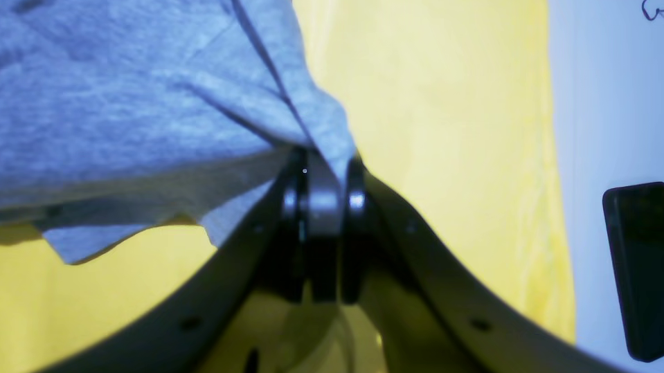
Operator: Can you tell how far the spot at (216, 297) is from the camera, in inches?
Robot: Close to 2.5 inches.
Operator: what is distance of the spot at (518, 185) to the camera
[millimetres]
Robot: Approximately 281 millimetres.
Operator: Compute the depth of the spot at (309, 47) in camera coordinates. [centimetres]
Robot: The camera is 24.0 centimetres from the spot at (309, 47).
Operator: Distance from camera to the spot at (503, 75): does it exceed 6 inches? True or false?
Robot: true
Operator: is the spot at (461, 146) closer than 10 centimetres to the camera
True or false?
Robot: false
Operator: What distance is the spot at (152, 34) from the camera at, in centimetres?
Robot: Roughly 15.2 centimetres from the viewpoint.
